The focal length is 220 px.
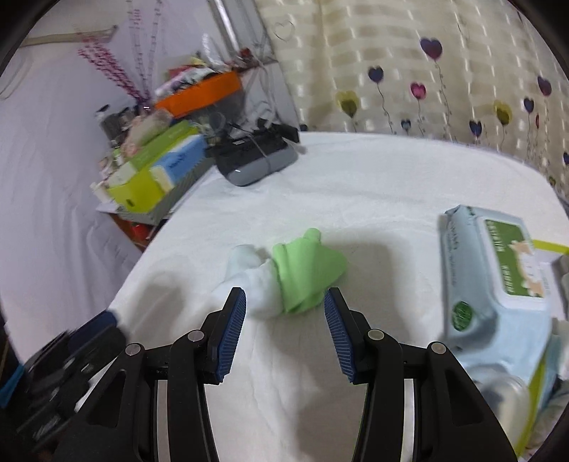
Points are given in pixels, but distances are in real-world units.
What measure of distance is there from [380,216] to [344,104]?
38.5cm

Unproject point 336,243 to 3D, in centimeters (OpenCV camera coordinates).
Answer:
(5.8, 0.5, 23.5)

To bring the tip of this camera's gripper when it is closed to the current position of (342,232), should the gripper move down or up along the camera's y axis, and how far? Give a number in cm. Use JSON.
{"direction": "up", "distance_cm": 4.3}

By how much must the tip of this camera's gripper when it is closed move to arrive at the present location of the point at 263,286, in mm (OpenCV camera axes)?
(-17, 5, 53)

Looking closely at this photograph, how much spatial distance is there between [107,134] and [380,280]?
1.130 m

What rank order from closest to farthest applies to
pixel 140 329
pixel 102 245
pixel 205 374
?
pixel 205 374
pixel 140 329
pixel 102 245

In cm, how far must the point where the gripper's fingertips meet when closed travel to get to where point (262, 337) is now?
8.1

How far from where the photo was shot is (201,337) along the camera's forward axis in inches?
2.91

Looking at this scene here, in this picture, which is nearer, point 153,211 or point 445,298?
point 445,298

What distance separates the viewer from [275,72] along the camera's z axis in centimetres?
54.5

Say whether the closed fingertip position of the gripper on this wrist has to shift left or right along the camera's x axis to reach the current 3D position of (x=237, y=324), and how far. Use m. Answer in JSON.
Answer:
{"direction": "left", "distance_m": 0.023}

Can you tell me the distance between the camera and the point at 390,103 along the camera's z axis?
1.392 ft

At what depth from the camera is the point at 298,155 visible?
394mm

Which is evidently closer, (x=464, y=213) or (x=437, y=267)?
(x=464, y=213)

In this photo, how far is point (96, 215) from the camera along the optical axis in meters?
0.740

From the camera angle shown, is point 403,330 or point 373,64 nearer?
point 403,330

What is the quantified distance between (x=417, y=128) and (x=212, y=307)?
2.046 feet

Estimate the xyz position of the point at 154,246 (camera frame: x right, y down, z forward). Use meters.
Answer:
(-0.221, 0.013, 0.332)

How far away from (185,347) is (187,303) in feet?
0.614

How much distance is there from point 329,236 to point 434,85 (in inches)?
20.99

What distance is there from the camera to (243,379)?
162 mm

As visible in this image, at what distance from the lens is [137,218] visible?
0.420m

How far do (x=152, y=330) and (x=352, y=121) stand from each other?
0.601 metres

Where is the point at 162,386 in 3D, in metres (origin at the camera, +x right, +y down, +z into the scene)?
(-0.128, 0.157, 0.167)

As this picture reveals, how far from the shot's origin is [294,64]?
1.264 ft

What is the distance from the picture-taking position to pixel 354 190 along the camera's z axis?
28.4cm

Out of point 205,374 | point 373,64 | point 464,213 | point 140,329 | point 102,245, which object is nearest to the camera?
point 205,374
